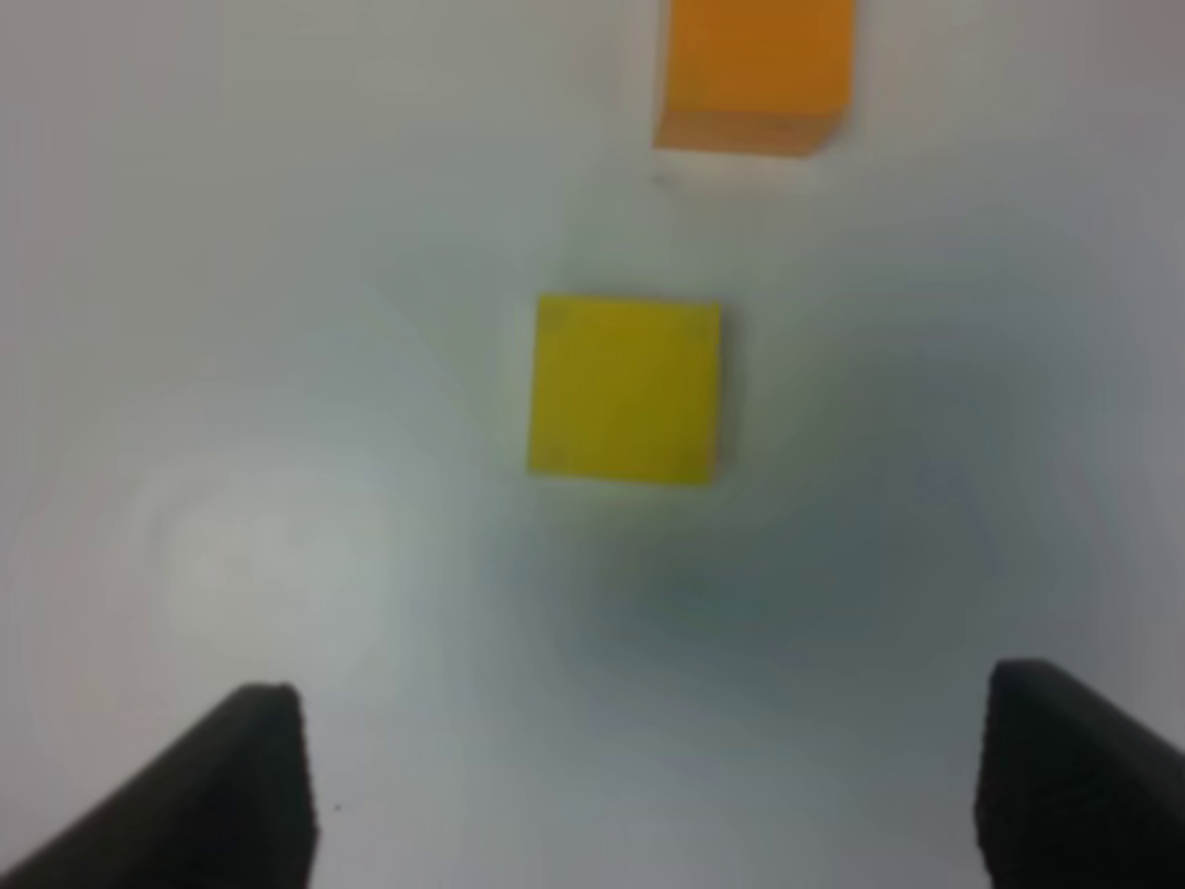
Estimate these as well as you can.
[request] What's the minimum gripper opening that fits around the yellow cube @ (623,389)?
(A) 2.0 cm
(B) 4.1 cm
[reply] B
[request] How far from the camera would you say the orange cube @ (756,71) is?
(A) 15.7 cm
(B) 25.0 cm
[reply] B
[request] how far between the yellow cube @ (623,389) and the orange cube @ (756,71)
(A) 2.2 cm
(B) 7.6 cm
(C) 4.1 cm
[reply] B
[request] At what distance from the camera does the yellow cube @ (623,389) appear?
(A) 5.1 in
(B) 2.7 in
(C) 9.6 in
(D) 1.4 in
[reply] C
